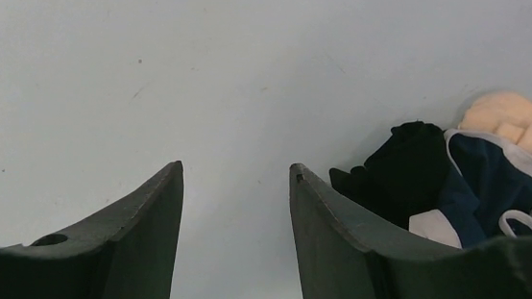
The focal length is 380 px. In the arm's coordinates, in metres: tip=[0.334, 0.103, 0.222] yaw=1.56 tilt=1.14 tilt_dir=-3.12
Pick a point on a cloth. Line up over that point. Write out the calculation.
Cloth: at (506, 114)
Spot straight below the gripper: (255, 201)
Offset right in the picture ≈ 0.215 m
Offset up in the picture ≈ 0.067 m
Picture right, in the arm's axes = (cos(yaw), sin(yaw)) = (cos(1.56), sin(1.56)) = (0.011, 1.000)
Picture up, in the arm's axes = (-sin(yaw), cos(yaw)) = (-1.000, 0.011)
Move = offset right × picture right + offset up × picture up = 0.215 × (0.011, 1.000) + 0.067 × (-1.000, 0.011) = (-0.065, 0.216) m
Goal = tip + move = (0.334, 0.103) + (-0.065, 0.216) = (0.269, 0.319) m
Distance to move = √((-0.065)² + 0.216²) = 0.226 m
Lined up before the move (within 0.02 m)? 0.226 ≥ 0.02, so no
